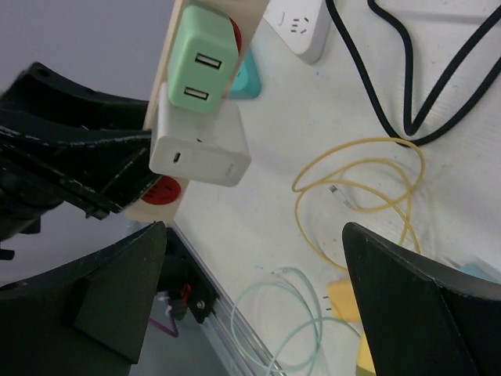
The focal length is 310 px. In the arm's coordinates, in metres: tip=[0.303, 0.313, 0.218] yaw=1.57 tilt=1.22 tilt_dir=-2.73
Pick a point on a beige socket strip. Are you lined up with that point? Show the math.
Beige socket strip: at (246, 12)
Spot straight below the gripper: (416, 235)
Error right in the image ≈ -0.001 m
Error up in the image ≈ 0.117 m
Image right, in the arm's axes = (cos(yaw), sin(yaw)) = (cos(1.57), sin(1.57)) = (0.001, 1.000)
Image up, in the arm's axes = (-sin(yaw), cos(yaw)) = (-1.000, 0.001)
Move = error right × image right + error up × image up = -0.001 × (0.001, 1.000) + 0.117 × (-1.000, 0.001) = (-0.117, -0.001) m
Target = tip + move = (0.303, 0.313) + (-0.117, -0.001) = (0.186, 0.312) m
Length of the move = √((-0.117)² + (-0.001)²) = 0.117 m
Lined up (within 0.02 m)? 0.117 ≥ 0.02, so no
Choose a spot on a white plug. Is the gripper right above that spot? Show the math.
White plug: at (196, 146)
Spot straight below the gripper: (416, 235)
Error right in the image ≈ -0.028 m
Error up in the image ≈ 0.045 m
Image right, in the arm's axes = (cos(yaw), sin(yaw)) = (cos(1.57), sin(1.57)) = (0.001, 1.000)
Image up, in the arm's axes = (-sin(yaw), cos(yaw)) = (-1.000, 0.001)
Move = error right × image right + error up × image up = -0.028 × (0.001, 1.000) + 0.045 × (-1.000, 0.001) = (-0.045, -0.028) m
Target = tip + move = (0.303, 0.313) + (-0.045, -0.028) = (0.258, 0.285) m
Length of the move = √((-0.045)² + (-0.028)²) = 0.053 m
Lined up (within 0.02 m)? 0.053 ≥ 0.02, so no
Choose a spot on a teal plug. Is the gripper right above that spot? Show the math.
Teal plug: at (246, 88)
Spot straight below the gripper: (416, 235)
Error right in the image ≈ -0.201 m
Error up in the image ≈ 0.211 m
Image right, in the arm's axes = (cos(yaw), sin(yaw)) = (cos(1.57), sin(1.57)) = (0.001, 1.000)
Image up, in the arm's axes = (-sin(yaw), cos(yaw)) = (-1.000, 0.001)
Move = error right × image right + error up × image up = -0.201 × (0.001, 1.000) + 0.211 × (-1.000, 0.001) = (-0.211, -0.201) m
Target = tip + move = (0.303, 0.313) + (-0.211, -0.201) = (0.092, 0.112) m
Length of the move = √((-0.211)² + (-0.201)²) = 0.291 m
Lined up (within 0.02 m)? 0.291 ≥ 0.02, so no
